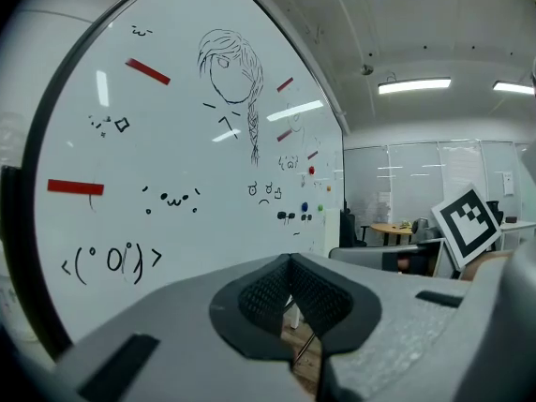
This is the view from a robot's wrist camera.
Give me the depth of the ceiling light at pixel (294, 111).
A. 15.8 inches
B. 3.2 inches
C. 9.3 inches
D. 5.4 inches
A
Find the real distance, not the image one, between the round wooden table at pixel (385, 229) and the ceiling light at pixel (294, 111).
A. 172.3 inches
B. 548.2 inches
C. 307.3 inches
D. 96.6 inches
D
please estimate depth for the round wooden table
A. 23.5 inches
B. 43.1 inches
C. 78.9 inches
C
